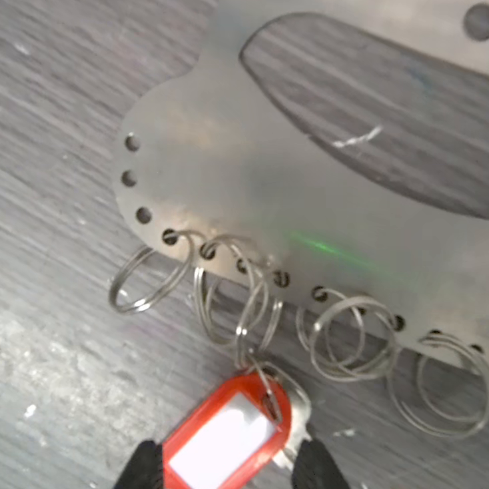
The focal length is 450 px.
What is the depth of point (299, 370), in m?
0.119
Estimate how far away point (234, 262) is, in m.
0.116
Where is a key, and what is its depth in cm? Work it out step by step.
Location: (225, 450)
Edge pixels: (188, 417), (249, 481)
Span in pixels = √((249 - 188)² + (481 - 417)²) = 88 px
Real span ≈ 2.2 cm
Depth = focal length · real span / span in pixels = 450 · 2.2 / 88 = 11.3 cm
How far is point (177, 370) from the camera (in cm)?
12.1
